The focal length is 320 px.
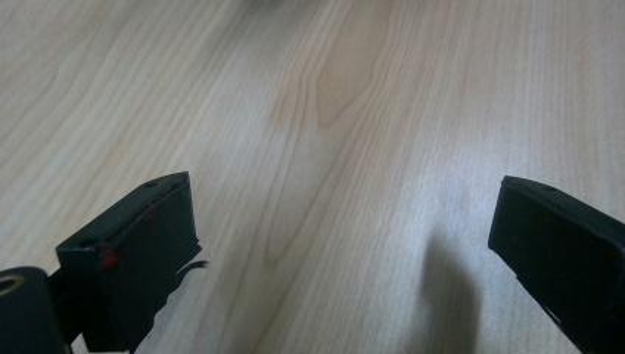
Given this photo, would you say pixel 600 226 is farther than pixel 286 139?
No

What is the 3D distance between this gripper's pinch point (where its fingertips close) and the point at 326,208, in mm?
7

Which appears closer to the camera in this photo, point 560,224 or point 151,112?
point 560,224

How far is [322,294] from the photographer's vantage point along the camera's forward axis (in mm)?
105

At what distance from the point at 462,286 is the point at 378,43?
0.11 meters

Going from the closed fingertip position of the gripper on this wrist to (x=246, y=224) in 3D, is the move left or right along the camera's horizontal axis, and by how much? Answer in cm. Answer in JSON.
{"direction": "left", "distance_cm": 3.3}

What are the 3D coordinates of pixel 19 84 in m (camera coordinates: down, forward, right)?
(-0.043, 0.148, -0.137)

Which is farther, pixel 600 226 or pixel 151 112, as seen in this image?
pixel 151 112

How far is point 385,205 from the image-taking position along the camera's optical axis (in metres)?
0.12

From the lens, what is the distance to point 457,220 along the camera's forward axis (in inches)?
4.54

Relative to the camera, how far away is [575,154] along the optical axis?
126mm

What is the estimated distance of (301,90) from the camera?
0.14 metres

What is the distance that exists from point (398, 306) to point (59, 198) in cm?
13.1

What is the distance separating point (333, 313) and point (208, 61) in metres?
0.12

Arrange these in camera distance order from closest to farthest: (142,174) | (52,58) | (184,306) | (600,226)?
(600,226), (184,306), (142,174), (52,58)

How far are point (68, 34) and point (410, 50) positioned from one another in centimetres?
17.2

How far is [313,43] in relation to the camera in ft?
0.51

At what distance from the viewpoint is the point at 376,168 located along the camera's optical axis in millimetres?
125

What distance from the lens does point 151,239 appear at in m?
0.07

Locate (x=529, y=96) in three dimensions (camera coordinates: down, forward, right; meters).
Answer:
(-0.035, 0.139, 0.095)

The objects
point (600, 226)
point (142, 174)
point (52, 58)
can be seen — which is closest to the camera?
point (600, 226)

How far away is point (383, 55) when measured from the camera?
0.15 m

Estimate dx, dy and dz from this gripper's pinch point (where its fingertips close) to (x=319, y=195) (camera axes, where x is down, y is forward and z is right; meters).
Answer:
(-0.001, 0.007, -0.007)

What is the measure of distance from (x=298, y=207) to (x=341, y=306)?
37 millimetres

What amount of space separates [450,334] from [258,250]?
67 millimetres

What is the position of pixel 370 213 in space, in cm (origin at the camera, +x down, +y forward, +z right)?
(1.3, 11.7, 2.1)

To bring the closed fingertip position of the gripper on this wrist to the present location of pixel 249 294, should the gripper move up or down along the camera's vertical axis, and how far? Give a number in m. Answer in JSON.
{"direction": "down", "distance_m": 0.031}
